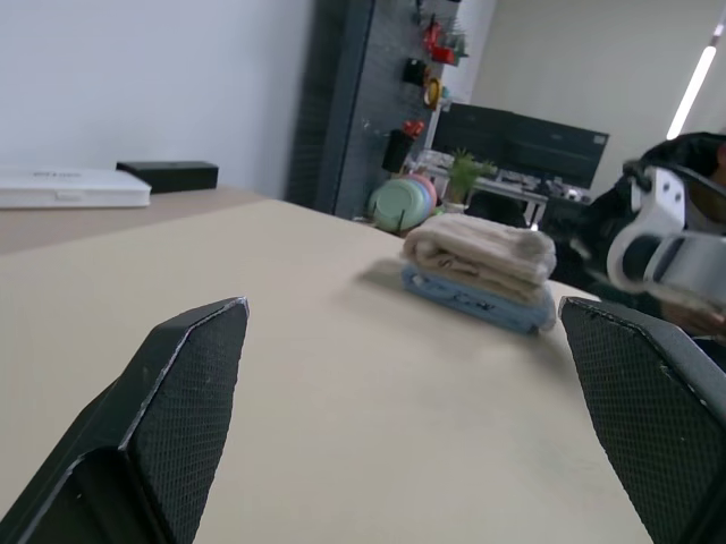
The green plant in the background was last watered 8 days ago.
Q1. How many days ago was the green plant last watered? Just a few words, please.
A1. 8 days ago

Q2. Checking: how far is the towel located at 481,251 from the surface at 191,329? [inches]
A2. 16.6

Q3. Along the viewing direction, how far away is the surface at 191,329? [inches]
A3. 3.0

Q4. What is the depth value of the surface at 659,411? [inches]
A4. 2.7

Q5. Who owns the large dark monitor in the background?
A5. Can't tell from the photo.

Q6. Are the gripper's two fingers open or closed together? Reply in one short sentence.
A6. The two fingers are open, with a wide gap between them.

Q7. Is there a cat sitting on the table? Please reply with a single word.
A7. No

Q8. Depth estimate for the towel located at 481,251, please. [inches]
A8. 18.4

